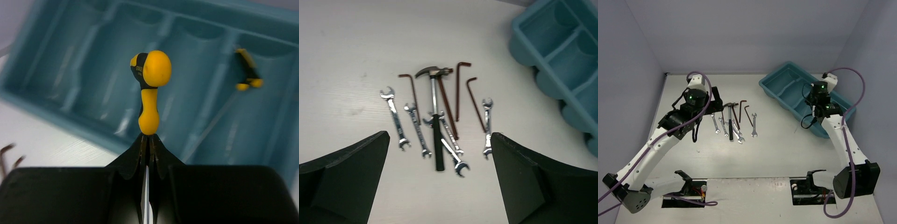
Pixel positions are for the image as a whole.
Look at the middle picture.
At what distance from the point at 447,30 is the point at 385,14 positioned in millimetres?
161

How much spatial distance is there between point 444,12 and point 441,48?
115 mm

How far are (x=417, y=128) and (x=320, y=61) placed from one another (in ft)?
0.838

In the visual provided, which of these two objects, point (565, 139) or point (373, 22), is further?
point (565, 139)

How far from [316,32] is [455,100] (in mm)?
349

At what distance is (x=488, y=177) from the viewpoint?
44.1cm

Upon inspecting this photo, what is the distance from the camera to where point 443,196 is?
40.6 cm

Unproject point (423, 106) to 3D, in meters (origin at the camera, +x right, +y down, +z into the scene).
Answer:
(-0.056, -0.020, 0.433)

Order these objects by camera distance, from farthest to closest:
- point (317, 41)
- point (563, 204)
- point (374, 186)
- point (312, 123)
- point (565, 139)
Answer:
point (565, 139) → point (317, 41) → point (312, 123) → point (374, 186) → point (563, 204)

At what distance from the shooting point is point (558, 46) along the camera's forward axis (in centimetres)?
48.6

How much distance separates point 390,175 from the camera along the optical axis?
0.386 meters

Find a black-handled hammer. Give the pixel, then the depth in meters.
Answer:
(434, 140), 0.412 meters

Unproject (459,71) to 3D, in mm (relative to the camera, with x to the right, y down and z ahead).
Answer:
(32, -112, 473)

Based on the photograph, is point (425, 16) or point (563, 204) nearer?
point (563, 204)

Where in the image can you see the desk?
(345, 56)

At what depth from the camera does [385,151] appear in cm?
14.4

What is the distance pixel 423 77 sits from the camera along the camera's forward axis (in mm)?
447

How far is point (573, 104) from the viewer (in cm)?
44.1

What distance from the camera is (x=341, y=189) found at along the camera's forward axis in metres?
0.084
